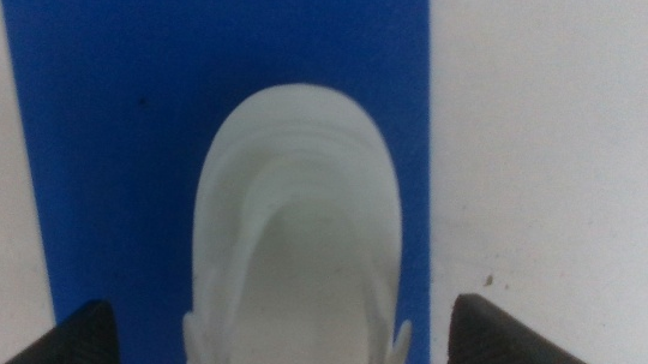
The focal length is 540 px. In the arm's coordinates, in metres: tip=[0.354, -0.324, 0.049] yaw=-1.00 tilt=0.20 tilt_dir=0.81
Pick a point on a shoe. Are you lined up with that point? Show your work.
Shoe: at (293, 264)
Where the gripper would land: (287, 317)
Error right in the picture ≈ 0.002 m
Error up in the picture ≈ 0.013 m
Picture right, in the arm's axes = (cos(yaw), sin(yaw)) = (cos(-1.00), sin(-1.00)) = (0.540, -0.841)
Picture up, in the arm's axes = (-sin(yaw), cos(yaw)) = (0.841, 0.540)
Move = error right × picture right + error up × picture up = 0.002 × (0.540, -0.841) + 0.013 × (0.841, 0.540) = (0.012, 0.005) m
Target = tip + move = (0.354, -0.324) + (0.012, 0.005) = (0.366, -0.319) m
Distance to move = √(0.012² + 0.005²) = 0.013 m
Lined up (within 0.02 m)? 0.013 < 0.02, so yes
